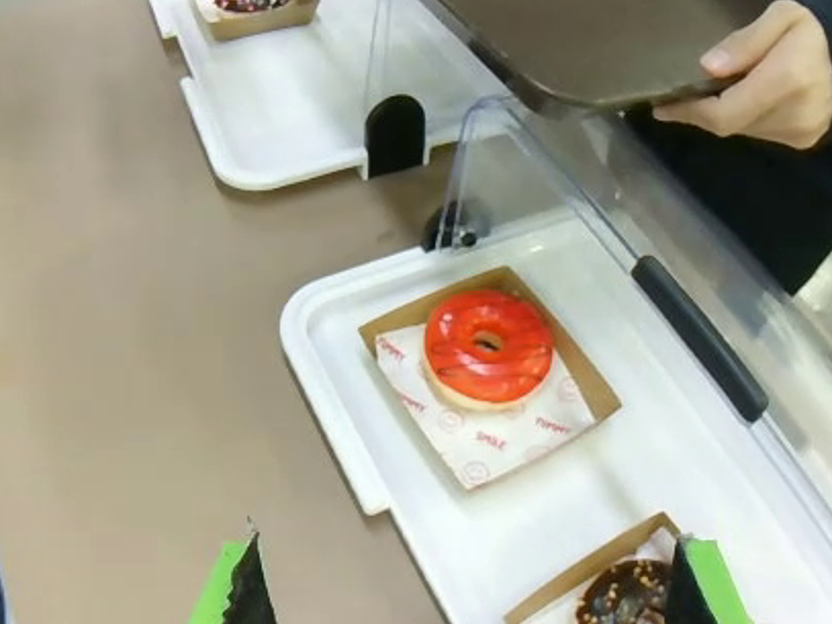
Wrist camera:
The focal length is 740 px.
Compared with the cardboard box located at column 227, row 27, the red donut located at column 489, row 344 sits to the right in the photo.
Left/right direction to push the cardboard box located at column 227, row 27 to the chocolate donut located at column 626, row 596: right.
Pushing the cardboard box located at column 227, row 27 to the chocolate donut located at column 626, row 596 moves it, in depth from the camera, closer
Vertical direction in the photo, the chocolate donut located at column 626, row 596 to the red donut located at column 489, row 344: up.
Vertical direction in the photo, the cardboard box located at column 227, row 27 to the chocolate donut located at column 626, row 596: down.
